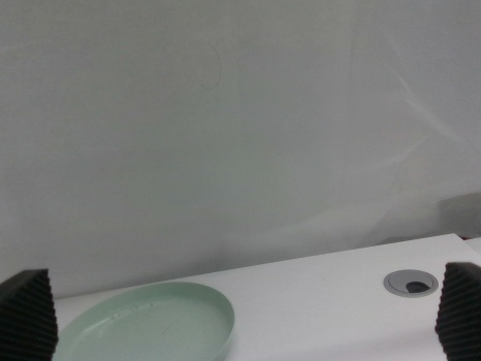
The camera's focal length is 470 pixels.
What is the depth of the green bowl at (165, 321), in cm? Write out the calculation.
True span ≈ 18.0 cm
Edge pixels: (72, 321), (233, 321)
Span in the image = 233 - 72 = 161 px
Distance from the camera = focal length * true span / span in the image = 470 * 18.0 / 161 = 52.5 cm
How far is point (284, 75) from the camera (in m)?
0.574
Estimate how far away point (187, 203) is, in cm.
60.6
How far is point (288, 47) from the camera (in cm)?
56.5
